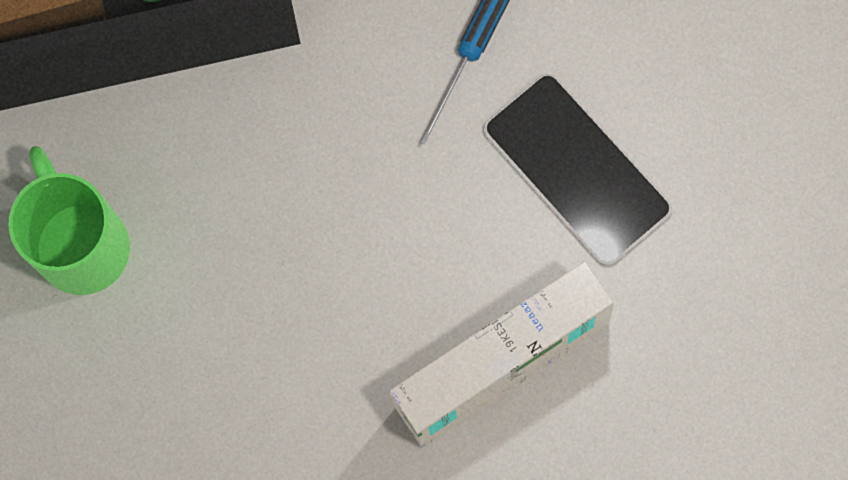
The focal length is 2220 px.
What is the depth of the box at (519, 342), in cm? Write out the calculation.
Physical size: about 17.7 cm
Edge pixels: (404, 420), (603, 287)
Size in pixels = sqrt((603 - 404)^2 + (420 - 287)^2) = 239 px
Distance = focal length * physical size / size in pixels = 2220 * 17.7 / 239 = 164.4 cm
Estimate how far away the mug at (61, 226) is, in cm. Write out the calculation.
Physical size: about 7.8 cm
Edge pixels: (28, 262), (96, 189)
Size in pixels = sqrt((96 - 28)^2 + (262 - 189)^2) = 100 px
Distance = focal length * physical size / size in pixels = 2220 * 7.8 / 100 = 173.2 cm
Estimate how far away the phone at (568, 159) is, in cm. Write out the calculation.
Physical size: about 15.2 cm
Edge pixels: (514, 98), (641, 240)
Size in pixels = sqrt((641 - 514)^2 + (240 - 98)^2) = 191 px
Distance = focal length * physical size / size in pixels = 2220 * 15.2 / 191 = 176.7 cm
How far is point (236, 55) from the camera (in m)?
1.780
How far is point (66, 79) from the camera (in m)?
1.746
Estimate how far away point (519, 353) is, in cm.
163.3
